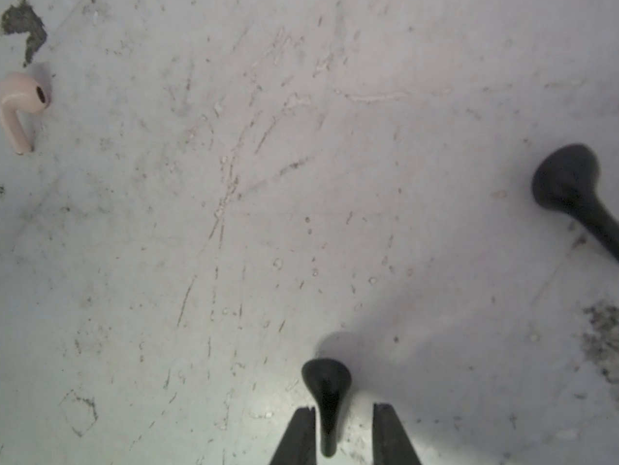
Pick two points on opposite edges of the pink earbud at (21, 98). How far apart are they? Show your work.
Physical size ≈ 2.7 cm
Endpoints: (8, 137), (29, 76)
Size in the image = √((29 − 8)² + (137 − 76)²) = 65 px
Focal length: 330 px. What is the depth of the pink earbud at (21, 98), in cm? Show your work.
Depth = focal length × physical size ÷ size in the image = 330 × 2.7 ÷ 65 = 13.7 cm
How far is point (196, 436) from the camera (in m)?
0.13
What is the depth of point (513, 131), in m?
0.09
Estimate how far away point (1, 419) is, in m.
0.17
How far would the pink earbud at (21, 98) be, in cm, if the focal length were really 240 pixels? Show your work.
Depth = focal length × physical size ÷ size in the image = 240 × 2.7 ÷ 65 = 10.0 cm
